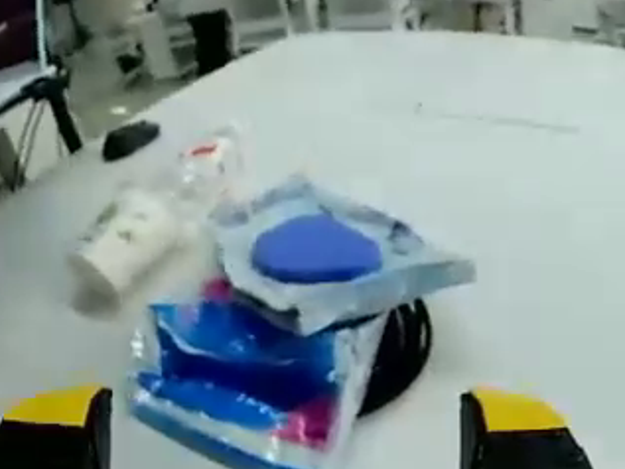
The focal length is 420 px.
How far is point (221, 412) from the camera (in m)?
0.197
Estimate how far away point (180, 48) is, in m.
3.817
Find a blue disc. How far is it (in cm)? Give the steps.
Position in the image: (316, 247)
Edge pixels: (250, 252), (376, 244)
Size in pixels = sqrt((376 - 250)**2 + (252 - 244)**2) = 126 px
Real size ~ 8.5 cm
Depth = focal length * real size / size in pixels = 420 * 8.5 / 126 = 28.3 cm
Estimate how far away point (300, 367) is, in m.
0.185
